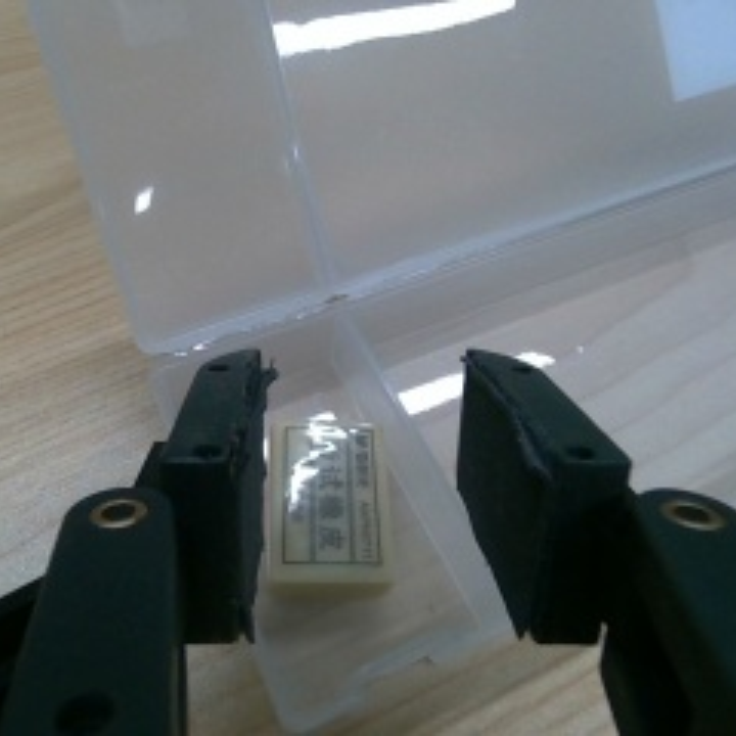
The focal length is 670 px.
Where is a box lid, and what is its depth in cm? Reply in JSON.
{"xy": [332, 145], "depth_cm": 13.7}
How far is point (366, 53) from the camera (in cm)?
13.5
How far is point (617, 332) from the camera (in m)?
0.166
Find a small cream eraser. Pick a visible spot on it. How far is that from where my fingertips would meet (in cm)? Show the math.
Where the fingertips would meet: pixel (354, 412), depth: about 11.4 cm
Small cream eraser: pixel (332, 522), depth: about 12.4 cm
Ahead = object depth - fingertip depth = 12.4 - 11.4 = 1.0 cm
Right of the fingertips: about -0.3 cm
Down from the fingertips: about 2.1 cm
Total distance = sqrt(ahead^2 + right^2 + down^2) = sqrt(1.0^2 + (-0.3)^2 + 2.1^2) = 2.3 cm
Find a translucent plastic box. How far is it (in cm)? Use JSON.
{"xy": [584, 185], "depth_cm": 16.1}
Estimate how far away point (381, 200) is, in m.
0.143
